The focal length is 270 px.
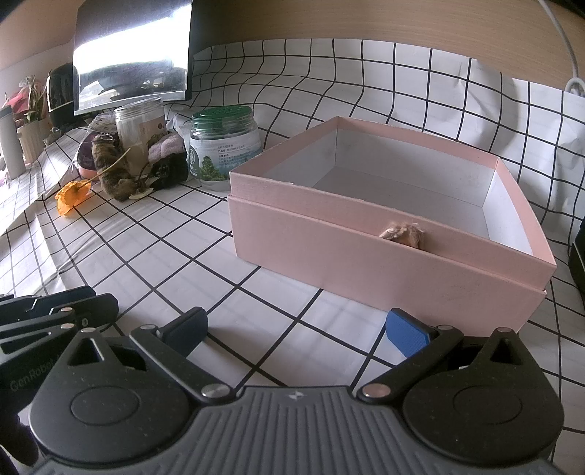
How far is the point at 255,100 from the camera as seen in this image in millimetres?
357

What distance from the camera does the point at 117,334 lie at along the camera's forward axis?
13.8 centimetres

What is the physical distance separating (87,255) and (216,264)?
13.5cm

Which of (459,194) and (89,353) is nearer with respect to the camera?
(89,353)

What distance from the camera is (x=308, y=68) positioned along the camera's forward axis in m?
0.35

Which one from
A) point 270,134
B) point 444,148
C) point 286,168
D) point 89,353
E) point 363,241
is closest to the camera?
point 89,353

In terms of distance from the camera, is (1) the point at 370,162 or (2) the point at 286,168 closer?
(2) the point at 286,168

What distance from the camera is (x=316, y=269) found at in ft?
0.54

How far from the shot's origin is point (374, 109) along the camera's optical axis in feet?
1.04

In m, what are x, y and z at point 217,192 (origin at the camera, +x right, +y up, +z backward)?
(-0.088, 0.057, -0.279)

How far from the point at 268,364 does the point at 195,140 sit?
0.730 ft

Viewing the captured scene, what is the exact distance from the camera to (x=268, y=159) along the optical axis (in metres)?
0.19

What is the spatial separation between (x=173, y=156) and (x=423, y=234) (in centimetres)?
28.2

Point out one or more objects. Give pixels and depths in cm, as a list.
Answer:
- pink box [384,234]: 12.8 cm
- small beige tuft [402,232]: 12.2 cm

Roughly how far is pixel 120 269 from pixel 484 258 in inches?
9.59

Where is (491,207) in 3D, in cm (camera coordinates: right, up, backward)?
(20.1, 3.9, -23.0)

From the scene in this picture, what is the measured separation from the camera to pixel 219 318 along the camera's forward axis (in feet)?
0.51

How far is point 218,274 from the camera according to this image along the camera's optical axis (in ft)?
0.60
